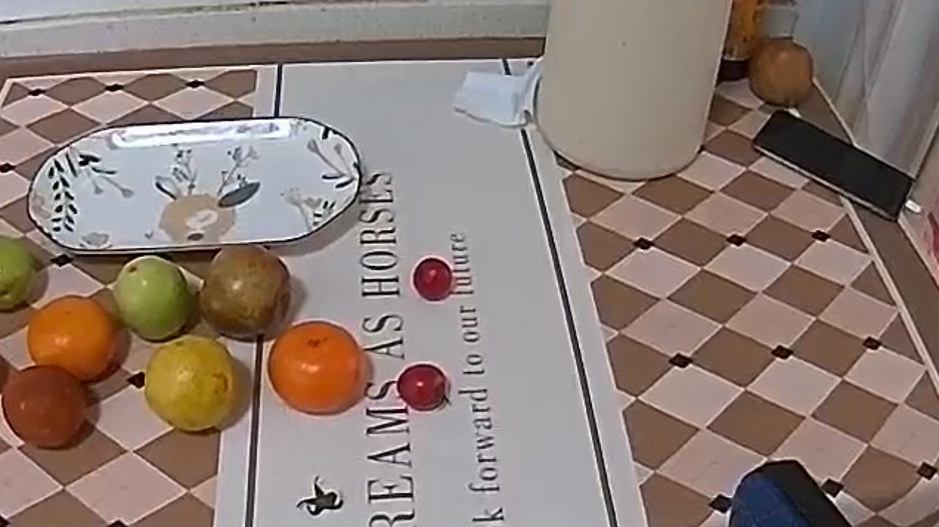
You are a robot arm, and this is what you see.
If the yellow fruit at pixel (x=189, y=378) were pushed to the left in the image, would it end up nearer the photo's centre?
no
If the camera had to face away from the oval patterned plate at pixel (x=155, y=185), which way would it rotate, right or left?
right
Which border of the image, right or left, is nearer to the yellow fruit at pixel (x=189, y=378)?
left
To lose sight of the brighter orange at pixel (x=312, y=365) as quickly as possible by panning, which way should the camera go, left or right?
right
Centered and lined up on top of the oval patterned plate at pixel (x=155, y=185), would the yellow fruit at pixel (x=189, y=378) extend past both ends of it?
no
